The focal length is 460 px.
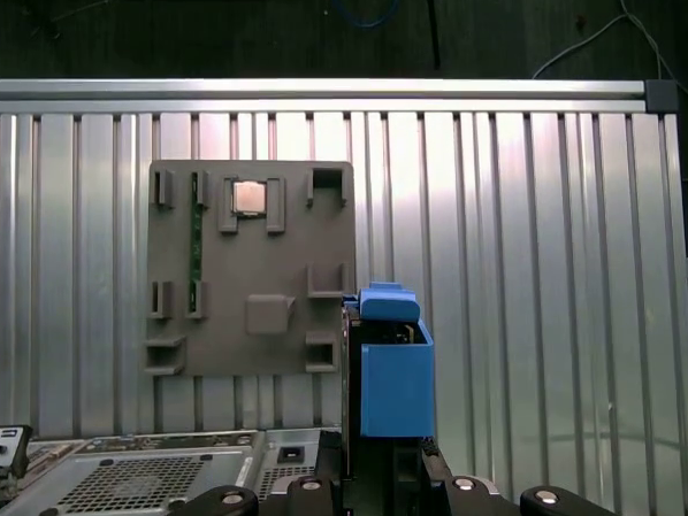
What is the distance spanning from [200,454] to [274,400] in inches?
3.52

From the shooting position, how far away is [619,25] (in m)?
1.397

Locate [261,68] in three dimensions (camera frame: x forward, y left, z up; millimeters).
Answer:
(1313, 238, 549)

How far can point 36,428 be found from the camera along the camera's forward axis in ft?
1.460

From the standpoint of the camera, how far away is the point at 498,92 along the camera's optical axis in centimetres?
49.4

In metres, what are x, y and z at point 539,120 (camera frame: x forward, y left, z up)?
(0.495, -0.215, 0.152)

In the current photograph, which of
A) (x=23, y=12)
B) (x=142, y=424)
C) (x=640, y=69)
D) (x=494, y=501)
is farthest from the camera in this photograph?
(x=640, y=69)

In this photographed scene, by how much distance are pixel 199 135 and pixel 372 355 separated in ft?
1.362

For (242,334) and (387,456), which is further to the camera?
(242,334)

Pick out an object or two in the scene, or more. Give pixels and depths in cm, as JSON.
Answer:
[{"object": "green strip", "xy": [197, 235], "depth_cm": 44.8}, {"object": "case", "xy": [132, 471], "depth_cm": 35.7}, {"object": "chip", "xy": [250, 198], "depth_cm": 45.3}, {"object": "tray", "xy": [247, 264], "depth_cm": 45.8}, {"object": "disk", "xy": [394, 378], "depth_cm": 11.7}]

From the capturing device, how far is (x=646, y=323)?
0.485 meters

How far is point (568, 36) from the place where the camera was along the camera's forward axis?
1.384 meters

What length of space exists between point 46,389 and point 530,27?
152.6 centimetres

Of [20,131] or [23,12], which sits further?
[23,12]

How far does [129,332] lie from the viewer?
1.492ft

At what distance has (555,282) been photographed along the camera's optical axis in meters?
0.482

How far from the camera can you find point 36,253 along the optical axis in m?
0.455

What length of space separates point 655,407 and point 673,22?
1480 mm
